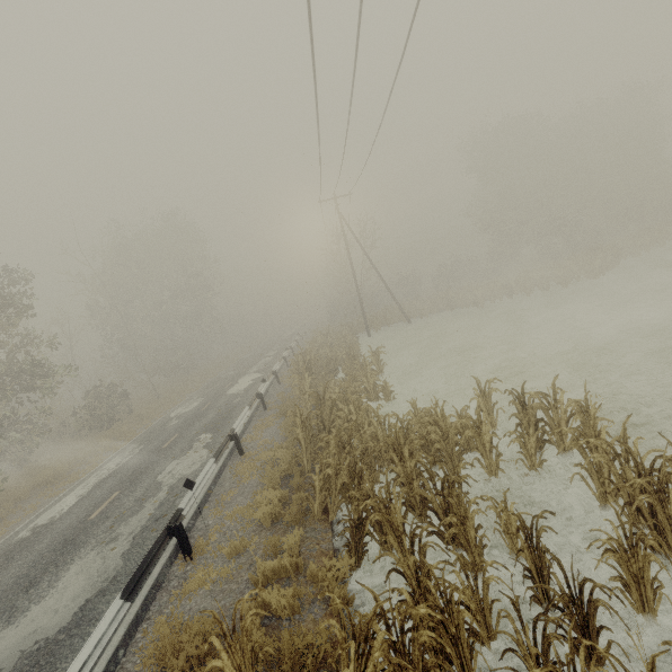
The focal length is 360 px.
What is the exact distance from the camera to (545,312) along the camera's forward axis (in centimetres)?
2123

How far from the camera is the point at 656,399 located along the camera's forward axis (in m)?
9.23

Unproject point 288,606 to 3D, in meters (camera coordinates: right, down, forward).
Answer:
(-0.74, 4.18, 5.67)

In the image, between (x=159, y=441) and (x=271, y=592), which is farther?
(x=159, y=441)

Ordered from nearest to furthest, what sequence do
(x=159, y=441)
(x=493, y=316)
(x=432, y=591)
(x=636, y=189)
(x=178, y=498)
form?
(x=432, y=591) → (x=178, y=498) → (x=159, y=441) → (x=493, y=316) → (x=636, y=189)

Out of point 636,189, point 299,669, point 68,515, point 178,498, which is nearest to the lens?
point 299,669

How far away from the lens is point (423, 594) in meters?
4.43

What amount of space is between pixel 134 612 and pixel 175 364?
1368 inches

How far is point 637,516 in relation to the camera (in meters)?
5.46

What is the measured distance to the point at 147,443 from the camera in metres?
17.8

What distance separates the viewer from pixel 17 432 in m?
19.1

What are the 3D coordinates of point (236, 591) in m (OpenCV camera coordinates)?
(-1.81, 4.63, 6.64)

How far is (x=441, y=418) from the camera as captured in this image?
28.7 ft

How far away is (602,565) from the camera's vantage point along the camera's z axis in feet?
17.9

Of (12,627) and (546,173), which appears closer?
(12,627)

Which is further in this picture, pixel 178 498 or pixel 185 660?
pixel 178 498
